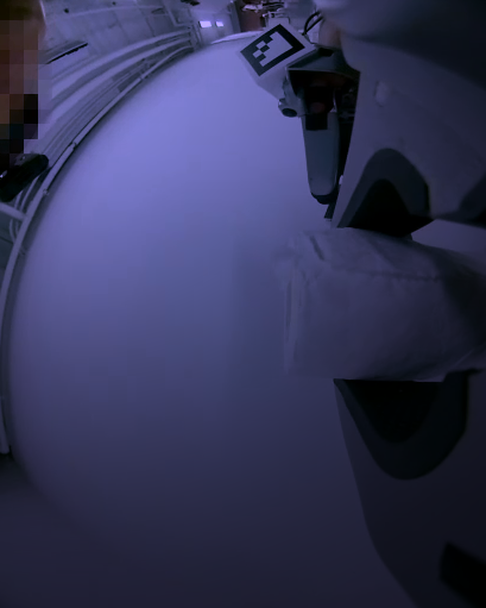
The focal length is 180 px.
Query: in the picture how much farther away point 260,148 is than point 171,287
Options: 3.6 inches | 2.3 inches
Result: 2.3 inches
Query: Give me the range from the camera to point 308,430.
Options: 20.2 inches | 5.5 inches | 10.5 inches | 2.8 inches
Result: 10.5 inches
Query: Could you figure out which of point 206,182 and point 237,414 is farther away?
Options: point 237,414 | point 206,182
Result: point 206,182
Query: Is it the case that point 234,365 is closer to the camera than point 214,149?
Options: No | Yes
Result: Yes
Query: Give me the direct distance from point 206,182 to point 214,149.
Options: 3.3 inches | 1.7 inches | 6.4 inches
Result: 6.4 inches
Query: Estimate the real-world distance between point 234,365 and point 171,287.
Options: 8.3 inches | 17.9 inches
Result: 8.3 inches
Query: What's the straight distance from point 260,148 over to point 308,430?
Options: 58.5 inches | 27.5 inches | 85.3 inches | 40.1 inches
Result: 27.5 inches
